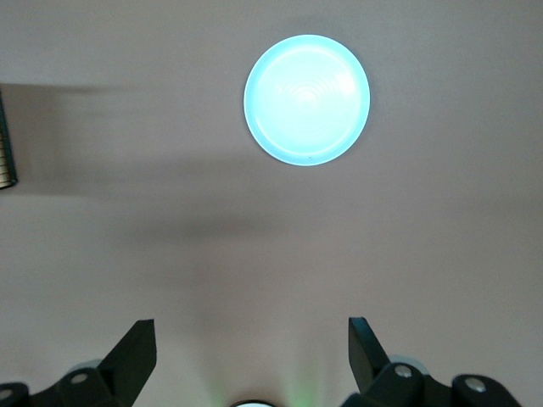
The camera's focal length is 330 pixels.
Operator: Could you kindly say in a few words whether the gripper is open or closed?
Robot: It is open
Operator: Need depth of the spot near (307, 99) from the camera. Answer in a sentence.
Robot: The camera is separated from the spot near (307, 99) by 49 cm.
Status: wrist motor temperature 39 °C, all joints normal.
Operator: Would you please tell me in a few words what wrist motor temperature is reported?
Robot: 39 °C
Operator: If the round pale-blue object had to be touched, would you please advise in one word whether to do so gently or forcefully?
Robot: Gently
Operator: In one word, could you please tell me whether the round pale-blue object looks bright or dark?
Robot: Bright
